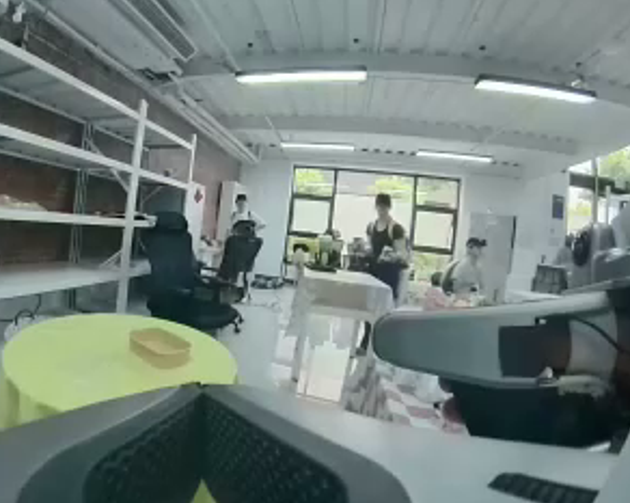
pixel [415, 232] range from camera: 676 centimeters
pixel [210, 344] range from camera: 94 centimeters
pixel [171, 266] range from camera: 227 centimeters
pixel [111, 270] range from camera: 219 centimeters
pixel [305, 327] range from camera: 243 centimeters
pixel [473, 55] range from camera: 292 centimeters
